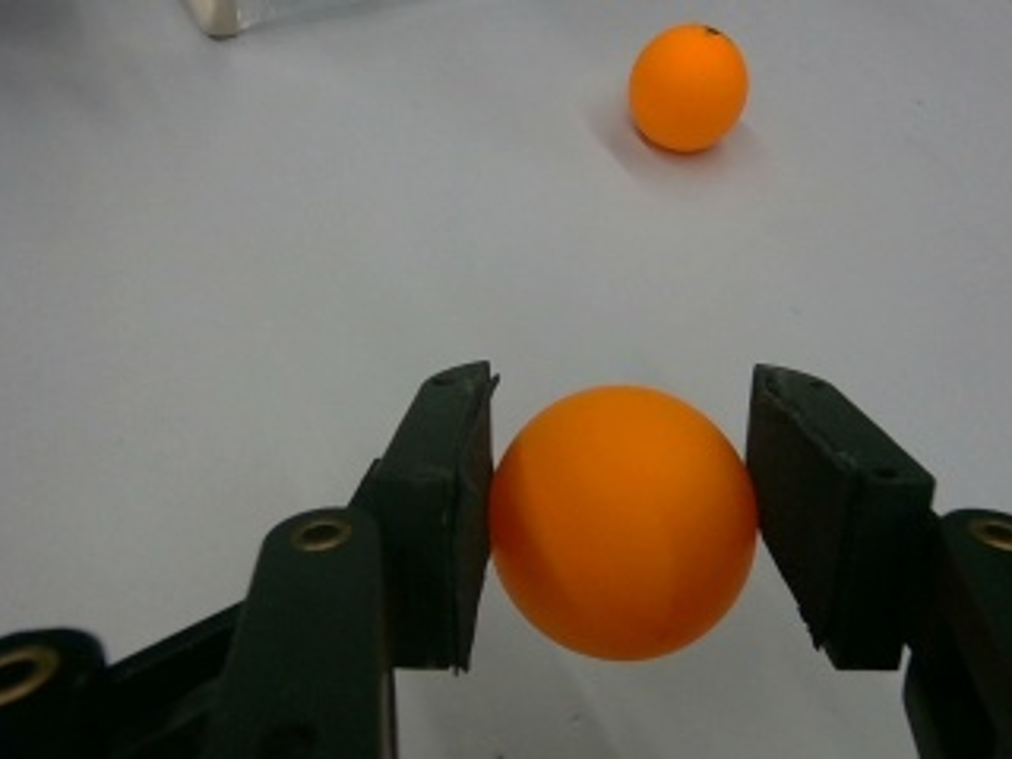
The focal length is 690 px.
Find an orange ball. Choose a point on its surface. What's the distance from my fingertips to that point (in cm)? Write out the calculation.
Where the fingertips would meet: pixel (619, 418), depth ≈ 11.2 cm
Orange ball: pixel (624, 507), depth ≈ 8.0 cm
Ahead = object depth - fingertip depth = 8.0 - 11.2 = -3.2 cm
Right of the fingertips ≈ -0.2 cm
Down from the fingertips ≈ 0.8 cm
Straight-line distance = √(ahead² + right² + down²) = √((-3.2)² + (-0.2)² + 0.8²) = 3.3 cm
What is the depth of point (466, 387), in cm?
9.5
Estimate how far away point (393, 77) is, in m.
0.24
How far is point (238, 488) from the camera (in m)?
0.16
